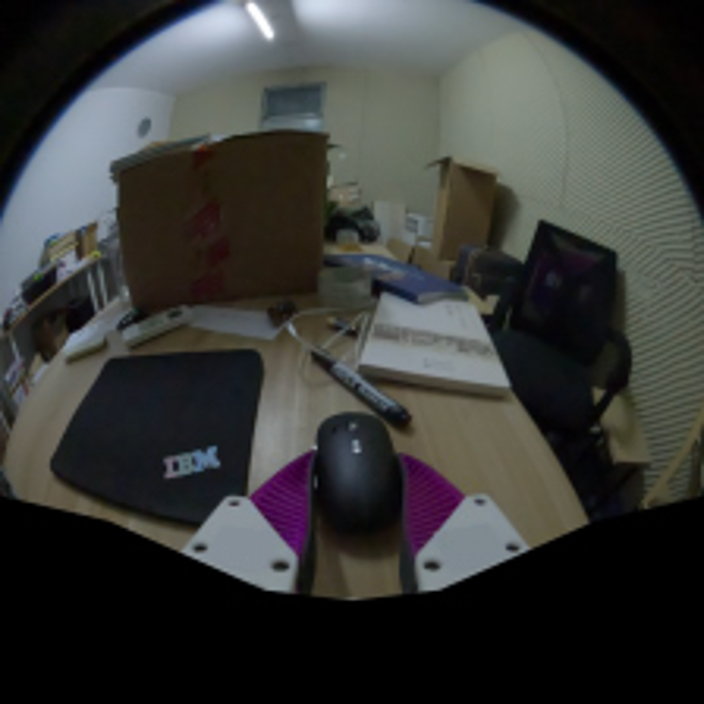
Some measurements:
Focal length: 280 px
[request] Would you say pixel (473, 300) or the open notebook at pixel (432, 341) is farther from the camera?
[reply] pixel (473, 300)
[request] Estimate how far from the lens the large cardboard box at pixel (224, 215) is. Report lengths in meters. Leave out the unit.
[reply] 0.385
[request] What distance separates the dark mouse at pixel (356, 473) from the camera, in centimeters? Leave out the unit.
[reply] 14.1
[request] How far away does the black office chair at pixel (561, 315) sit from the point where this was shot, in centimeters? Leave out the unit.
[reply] 91.6
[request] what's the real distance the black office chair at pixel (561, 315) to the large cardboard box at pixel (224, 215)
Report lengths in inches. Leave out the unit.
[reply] 48.5
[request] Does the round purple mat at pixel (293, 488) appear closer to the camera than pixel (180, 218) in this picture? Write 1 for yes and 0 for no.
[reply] 1
